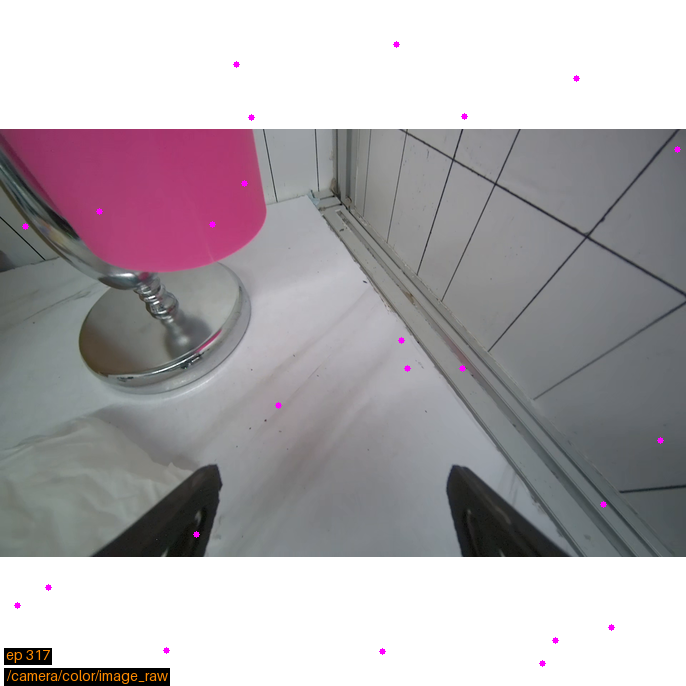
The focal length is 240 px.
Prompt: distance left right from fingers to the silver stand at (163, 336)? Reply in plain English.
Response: It's 15.4 cm left.

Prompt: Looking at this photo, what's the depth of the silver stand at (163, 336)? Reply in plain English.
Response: Its depth is about 21.3 cm.

